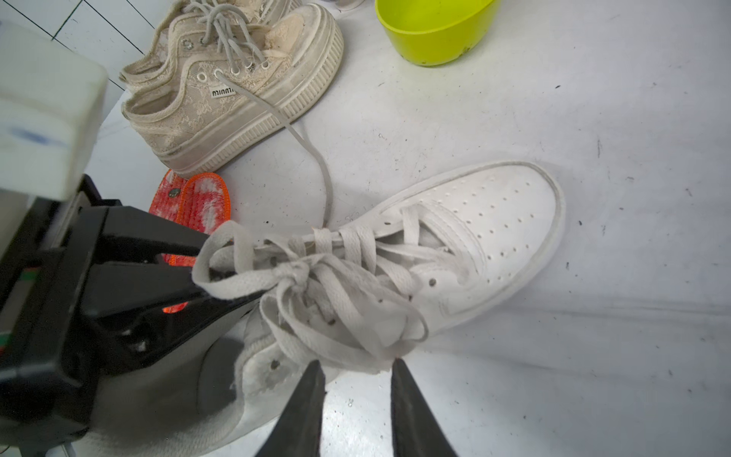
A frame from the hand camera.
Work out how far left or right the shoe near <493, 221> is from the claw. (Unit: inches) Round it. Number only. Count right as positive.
3
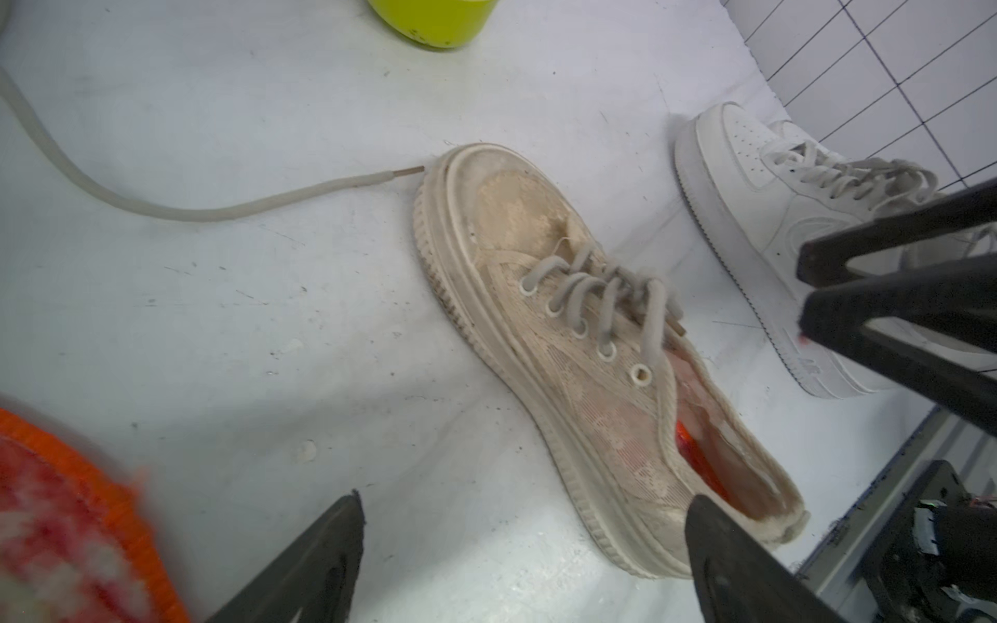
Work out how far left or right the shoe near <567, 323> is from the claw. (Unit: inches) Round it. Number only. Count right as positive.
1
